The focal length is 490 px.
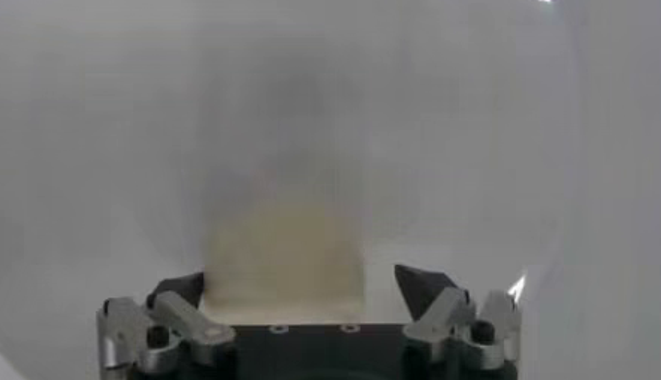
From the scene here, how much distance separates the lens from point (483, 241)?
0.28m

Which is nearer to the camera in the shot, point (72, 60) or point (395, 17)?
point (72, 60)

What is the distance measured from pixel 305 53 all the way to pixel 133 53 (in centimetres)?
7.9

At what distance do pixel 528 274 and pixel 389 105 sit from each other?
0.423 ft

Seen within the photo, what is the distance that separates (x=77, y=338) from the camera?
21.0 centimetres

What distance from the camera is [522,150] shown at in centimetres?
27.9

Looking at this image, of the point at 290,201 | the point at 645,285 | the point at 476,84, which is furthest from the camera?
the point at 645,285

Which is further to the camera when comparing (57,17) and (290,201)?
(290,201)

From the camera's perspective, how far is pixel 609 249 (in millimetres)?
318

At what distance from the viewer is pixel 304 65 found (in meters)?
0.23

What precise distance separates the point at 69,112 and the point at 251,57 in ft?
0.28

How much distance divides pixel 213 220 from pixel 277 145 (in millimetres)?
46

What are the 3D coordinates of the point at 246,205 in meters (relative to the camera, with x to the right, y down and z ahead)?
(-0.040, 0.007, 0.231)

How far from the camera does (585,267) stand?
12.27 inches

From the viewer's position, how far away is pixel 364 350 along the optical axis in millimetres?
154

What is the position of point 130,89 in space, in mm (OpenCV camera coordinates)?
(-88, -45, 208)

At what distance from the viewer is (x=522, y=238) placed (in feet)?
0.94

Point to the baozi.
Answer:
[287, 244]
